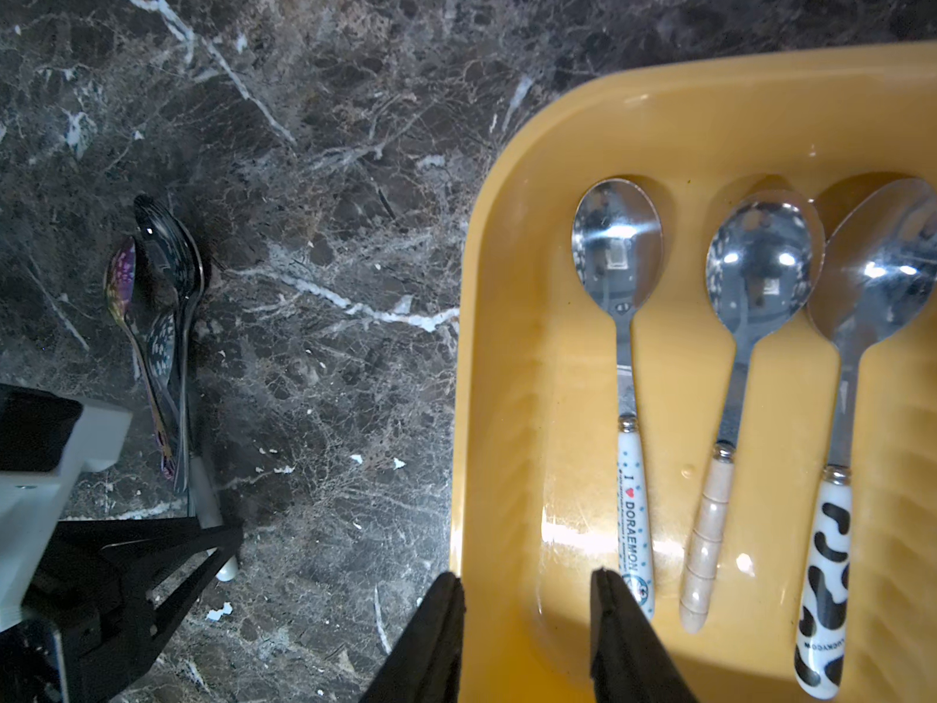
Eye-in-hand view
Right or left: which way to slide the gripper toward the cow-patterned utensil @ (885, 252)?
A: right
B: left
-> A
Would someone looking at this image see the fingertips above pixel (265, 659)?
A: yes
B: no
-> A
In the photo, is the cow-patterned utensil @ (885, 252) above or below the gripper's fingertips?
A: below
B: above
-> B
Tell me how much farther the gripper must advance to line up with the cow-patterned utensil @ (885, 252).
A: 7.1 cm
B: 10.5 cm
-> A
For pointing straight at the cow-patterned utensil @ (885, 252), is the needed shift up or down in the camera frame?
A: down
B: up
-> B
